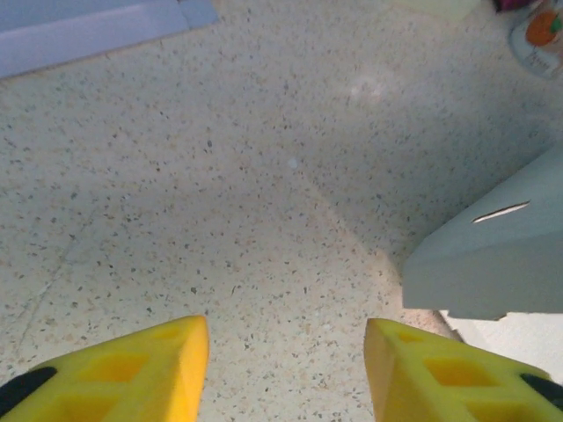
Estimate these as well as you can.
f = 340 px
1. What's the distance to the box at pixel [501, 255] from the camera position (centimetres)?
15.2 cm
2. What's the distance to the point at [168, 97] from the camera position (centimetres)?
25.5 cm
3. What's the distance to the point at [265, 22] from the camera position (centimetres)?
30.3 cm
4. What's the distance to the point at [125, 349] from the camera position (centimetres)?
7.1 cm
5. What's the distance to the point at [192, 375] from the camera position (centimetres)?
8.1 cm
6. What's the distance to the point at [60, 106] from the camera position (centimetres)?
23.3 cm
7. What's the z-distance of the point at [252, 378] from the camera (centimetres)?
20.5 cm
